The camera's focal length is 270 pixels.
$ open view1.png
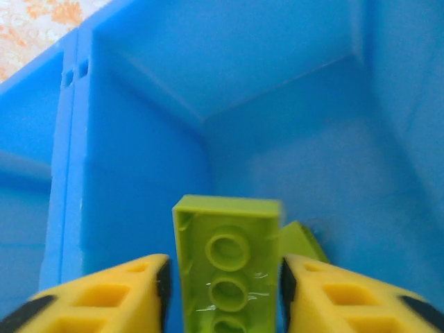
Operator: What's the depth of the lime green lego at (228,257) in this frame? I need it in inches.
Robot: That's 3.5 inches.
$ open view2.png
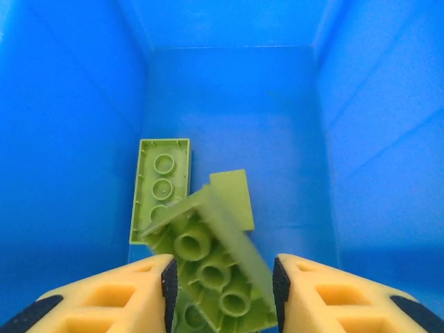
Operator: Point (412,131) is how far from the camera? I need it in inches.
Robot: Estimated at 4.1 inches.
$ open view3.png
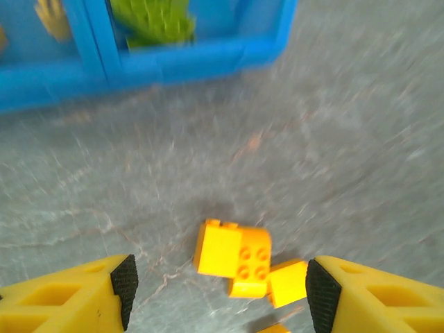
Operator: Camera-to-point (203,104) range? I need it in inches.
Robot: I'd say 10.7 inches.
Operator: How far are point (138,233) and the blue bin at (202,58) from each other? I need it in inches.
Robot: roughly 6.2 inches
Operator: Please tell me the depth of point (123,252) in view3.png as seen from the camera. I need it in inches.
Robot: Close to 9.2 inches.
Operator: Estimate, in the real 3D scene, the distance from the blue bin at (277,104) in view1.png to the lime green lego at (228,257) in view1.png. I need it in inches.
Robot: Close to 5.6 inches.
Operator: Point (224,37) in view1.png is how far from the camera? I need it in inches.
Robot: 6.3 inches.
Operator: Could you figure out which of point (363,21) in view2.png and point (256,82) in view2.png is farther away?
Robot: Point (256,82) in view2.png is the farther one.
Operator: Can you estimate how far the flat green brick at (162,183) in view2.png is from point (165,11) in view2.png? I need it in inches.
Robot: Straight line: 4.5 inches.
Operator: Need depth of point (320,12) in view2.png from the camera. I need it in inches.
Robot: Roughly 7.1 inches.
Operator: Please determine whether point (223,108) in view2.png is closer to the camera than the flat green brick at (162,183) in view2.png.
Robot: No
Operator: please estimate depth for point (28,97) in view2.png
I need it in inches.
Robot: I'd estimate 3.5 inches.
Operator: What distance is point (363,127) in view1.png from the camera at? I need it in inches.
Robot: That's 6.7 inches.
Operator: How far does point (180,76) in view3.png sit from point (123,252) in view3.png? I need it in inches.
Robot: That's roughly 6.3 inches.
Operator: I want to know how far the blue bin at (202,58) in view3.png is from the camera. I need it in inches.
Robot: Depth: 8.8 inches.
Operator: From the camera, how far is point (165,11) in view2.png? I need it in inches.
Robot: Roughly 7.1 inches.
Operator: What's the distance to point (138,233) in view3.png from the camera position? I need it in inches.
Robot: Somewhere near 9.4 inches.
